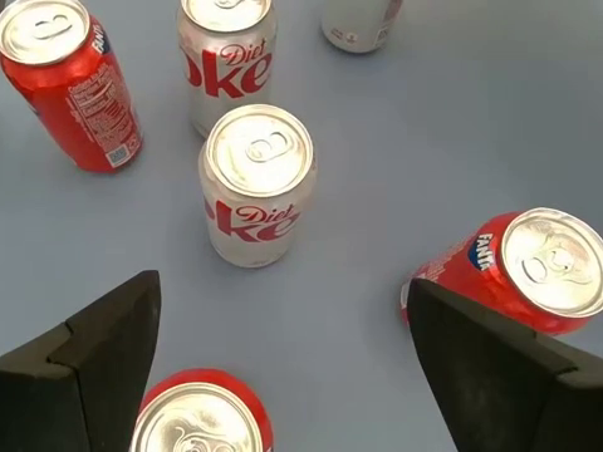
Input: To keep the red can at (197,421) in view, which half of the photo should you cover, the left or right?
Output: Right.
Input: Were the photo printed and hung upside down on a wall, which of the strawberry Fanta at (529,271) or the red can at (197,421) would be seen nearer the floor?
Output: The strawberry Fanta.
Input: Moving sideways at a steady speed, the red can at (197,421) would exit the picture slowest by heading which way, right or left?
Output: Right.
